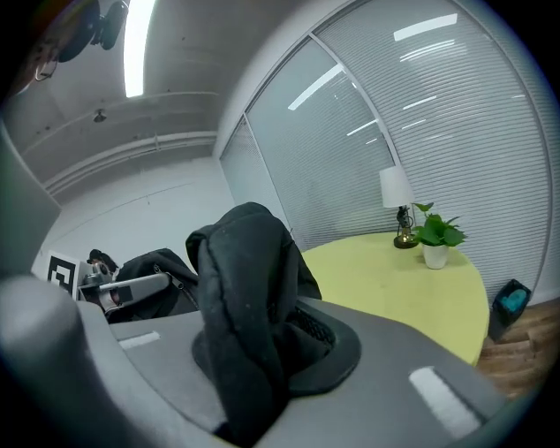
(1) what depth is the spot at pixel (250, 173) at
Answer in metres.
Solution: About 1.693 metres from the camera.
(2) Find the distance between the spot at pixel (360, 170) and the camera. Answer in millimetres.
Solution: It's roughly 793 millimetres from the lens.
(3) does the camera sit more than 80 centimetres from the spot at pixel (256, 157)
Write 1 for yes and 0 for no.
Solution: 1
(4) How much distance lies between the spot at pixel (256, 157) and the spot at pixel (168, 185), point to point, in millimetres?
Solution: That's roughly 1711 millimetres.
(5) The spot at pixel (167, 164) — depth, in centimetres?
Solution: It's 191.1 centimetres away.
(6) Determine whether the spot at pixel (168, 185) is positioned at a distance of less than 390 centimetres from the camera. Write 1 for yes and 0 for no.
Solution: 1
